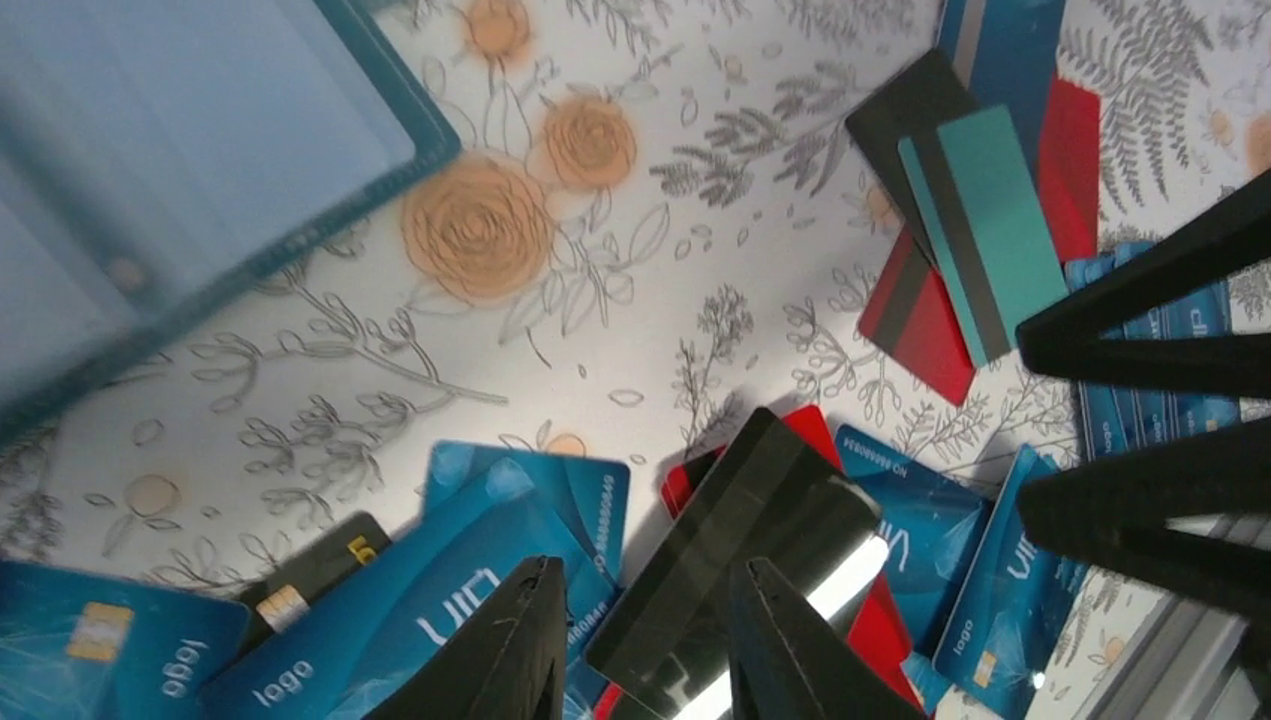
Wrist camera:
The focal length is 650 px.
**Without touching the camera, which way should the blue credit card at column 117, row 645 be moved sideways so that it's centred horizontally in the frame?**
right

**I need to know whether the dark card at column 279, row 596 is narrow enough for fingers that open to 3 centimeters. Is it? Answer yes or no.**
yes

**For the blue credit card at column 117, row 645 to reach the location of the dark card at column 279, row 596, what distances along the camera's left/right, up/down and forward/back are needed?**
right 2.8 centimeters, up 0.6 centimeters and forward 1.2 centimeters

